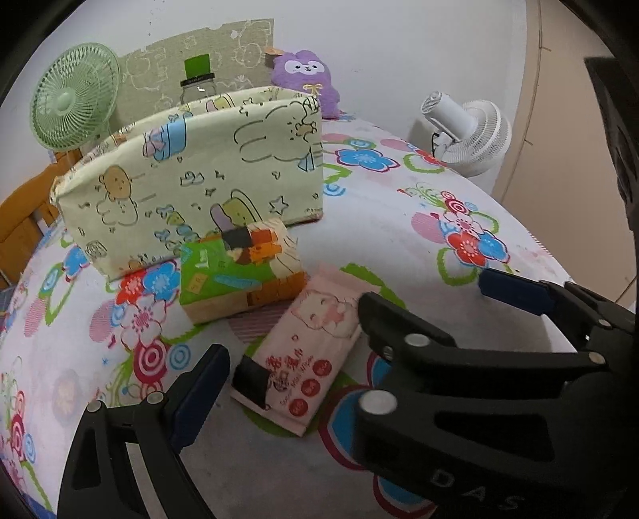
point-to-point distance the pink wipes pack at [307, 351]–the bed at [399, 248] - 10.5 cm
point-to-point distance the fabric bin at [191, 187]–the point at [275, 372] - 11.8 cm
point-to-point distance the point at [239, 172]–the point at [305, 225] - 7.0 cm
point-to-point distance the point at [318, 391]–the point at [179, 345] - 8.4 cm
